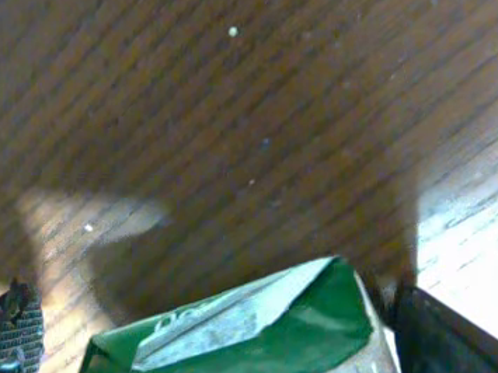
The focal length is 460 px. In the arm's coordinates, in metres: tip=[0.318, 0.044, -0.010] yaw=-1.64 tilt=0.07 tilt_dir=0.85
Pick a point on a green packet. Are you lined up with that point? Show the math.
Green packet: at (272, 347)
Going straight down, the gripper lands at: (216, 323)
Gap right in the picture ≈ 0.011 m
Gap up in the picture ≈ 0.005 m (measured in the arm's xy plane; from this camera angle, the point appears below the landing spot)
Picture right, in the arm's axes = (cos(yaw), sin(yaw)) = (cos(-1.64), sin(-1.64)) = (-0.069, -0.998)
Picture up, in the arm's axes = (-sin(yaw), cos(yaw)) = (0.998, -0.069)
Move = gap right · picture right + gap up · picture up = 0.011 · (-0.069, -0.998) + 0.005 · (0.998, -0.069) = (0.004, -0.011) m
New position = tip + move = (0.318, 0.044) + (0.004, -0.011) = (0.322, 0.033) m
Distance to move = √(0.004² + (-0.011)²) = 0.012 m
Lined up (within 0.02 m)? 0.012 < 0.02, so yes
